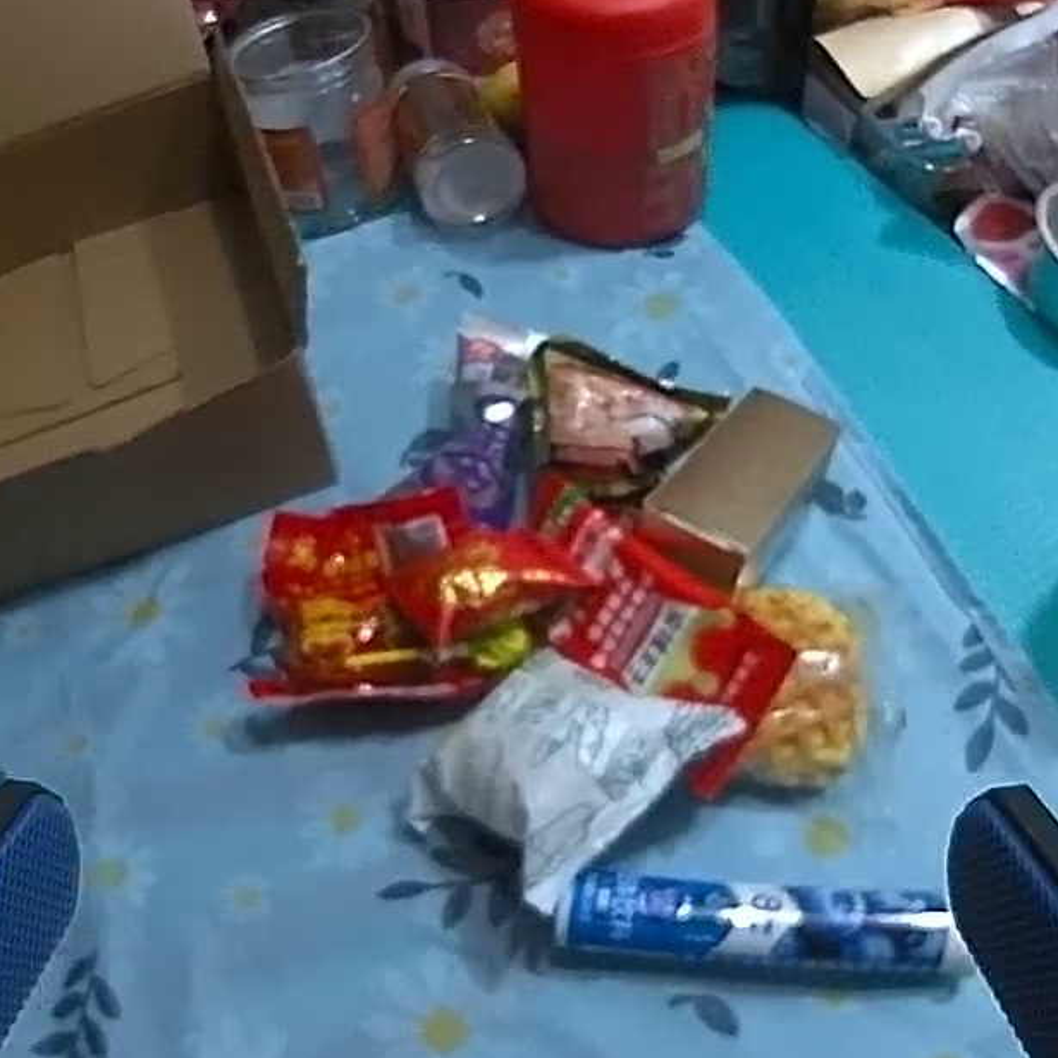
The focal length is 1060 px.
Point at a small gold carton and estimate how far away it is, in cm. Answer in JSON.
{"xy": [737, 484], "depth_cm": 39.8}
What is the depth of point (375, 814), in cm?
37.9
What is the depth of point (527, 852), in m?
0.314
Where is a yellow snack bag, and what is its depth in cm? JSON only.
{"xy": [814, 690], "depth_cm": 36.7}
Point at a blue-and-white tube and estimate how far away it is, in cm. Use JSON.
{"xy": [762, 931], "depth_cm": 31.4}
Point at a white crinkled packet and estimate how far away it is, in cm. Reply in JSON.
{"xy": [565, 759], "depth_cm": 32.4}
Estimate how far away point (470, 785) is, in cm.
34.3
